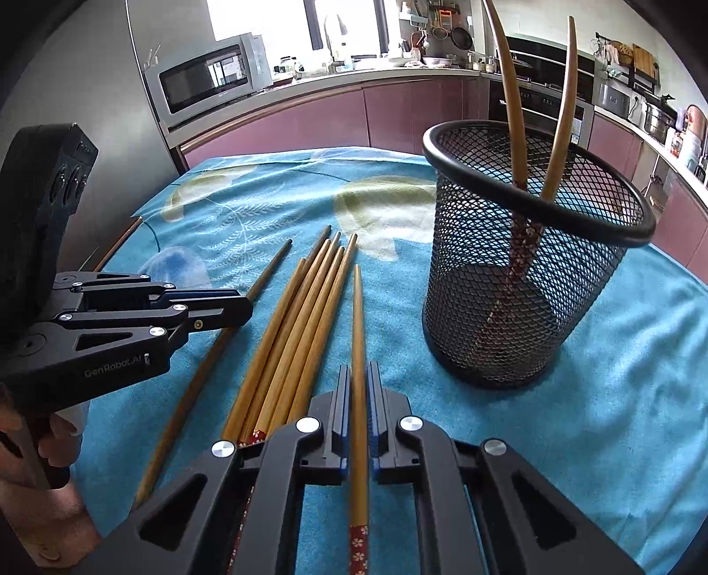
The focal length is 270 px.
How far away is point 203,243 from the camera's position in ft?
0.745

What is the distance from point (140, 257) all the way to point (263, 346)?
0.786 feet

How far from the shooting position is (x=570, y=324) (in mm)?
80

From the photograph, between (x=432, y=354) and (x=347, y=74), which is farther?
(x=347, y=74)

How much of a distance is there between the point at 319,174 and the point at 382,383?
24.3cm

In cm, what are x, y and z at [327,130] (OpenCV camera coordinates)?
(-10.0, -62.8, 82.0)

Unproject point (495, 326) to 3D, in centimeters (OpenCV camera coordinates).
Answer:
(5.1, 0.8, 9.0)

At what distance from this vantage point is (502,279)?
76mm

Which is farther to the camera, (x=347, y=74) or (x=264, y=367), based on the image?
(x=347, y=74)

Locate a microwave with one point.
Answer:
(208, 75)

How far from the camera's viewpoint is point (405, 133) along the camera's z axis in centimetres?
115.1

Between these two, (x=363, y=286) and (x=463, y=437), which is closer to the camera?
(x=463, y=437)

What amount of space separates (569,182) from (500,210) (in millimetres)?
63

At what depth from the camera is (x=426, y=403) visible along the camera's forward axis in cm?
11.8

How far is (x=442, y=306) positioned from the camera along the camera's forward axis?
0.114 meters

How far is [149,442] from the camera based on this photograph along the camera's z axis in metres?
0.113

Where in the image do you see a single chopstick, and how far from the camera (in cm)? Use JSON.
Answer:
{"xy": [357, 354], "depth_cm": 13.2}

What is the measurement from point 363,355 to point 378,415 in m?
0.049

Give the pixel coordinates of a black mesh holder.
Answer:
(527,283)

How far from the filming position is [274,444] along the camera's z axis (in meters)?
0.068
